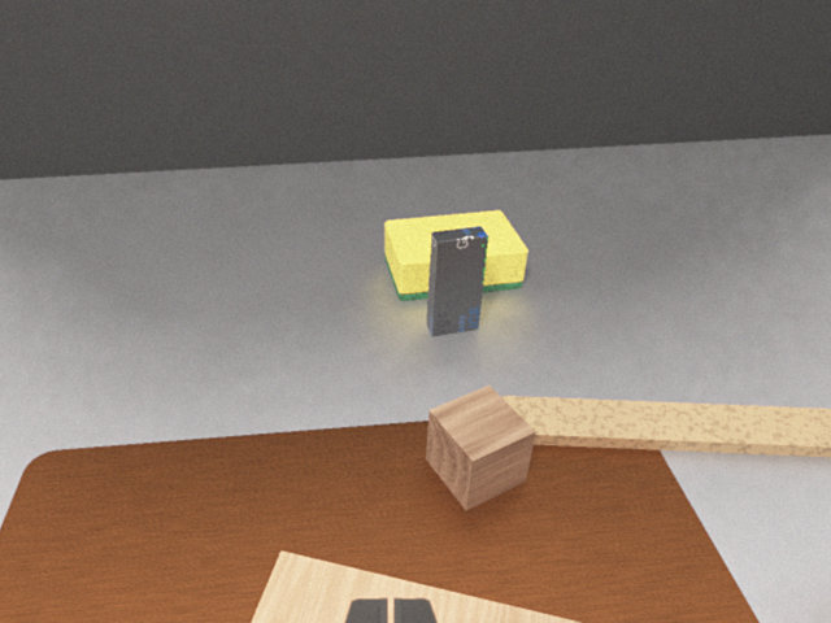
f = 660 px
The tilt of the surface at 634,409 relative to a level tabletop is 0°.
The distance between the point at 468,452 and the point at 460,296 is 0.15m.
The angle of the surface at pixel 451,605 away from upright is 90°.
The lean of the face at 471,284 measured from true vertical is 0°.
